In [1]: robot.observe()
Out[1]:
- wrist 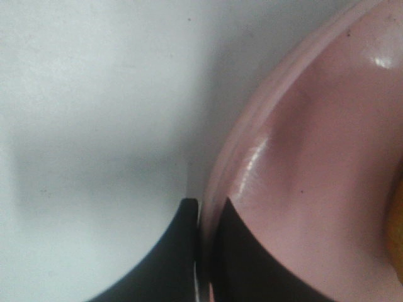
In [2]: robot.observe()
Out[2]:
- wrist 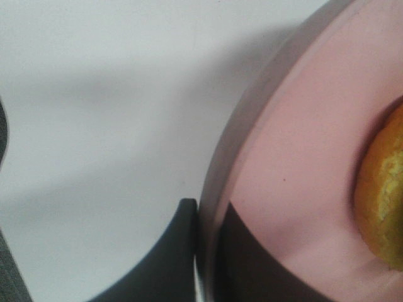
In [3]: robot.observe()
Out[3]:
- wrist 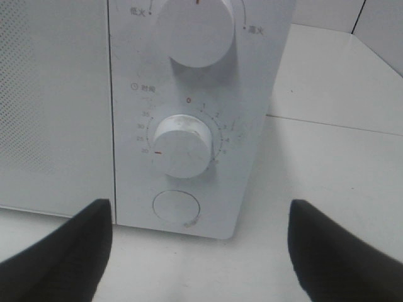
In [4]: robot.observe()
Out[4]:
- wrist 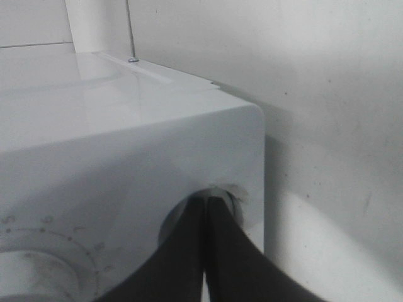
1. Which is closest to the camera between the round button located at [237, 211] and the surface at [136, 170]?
surface at [136, 170]
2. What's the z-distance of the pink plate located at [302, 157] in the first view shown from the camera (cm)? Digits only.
12.0
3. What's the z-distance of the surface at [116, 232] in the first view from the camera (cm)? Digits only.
13.1
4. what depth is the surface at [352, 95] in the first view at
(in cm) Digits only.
11.7
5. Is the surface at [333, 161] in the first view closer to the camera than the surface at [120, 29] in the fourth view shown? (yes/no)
yes
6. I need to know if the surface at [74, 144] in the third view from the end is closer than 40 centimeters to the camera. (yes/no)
yes
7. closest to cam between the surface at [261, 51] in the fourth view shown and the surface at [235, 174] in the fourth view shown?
surface at [235, 174] in the fourth view shown
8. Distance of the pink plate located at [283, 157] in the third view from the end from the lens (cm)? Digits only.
11.4
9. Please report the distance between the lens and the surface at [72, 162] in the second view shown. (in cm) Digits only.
19.5
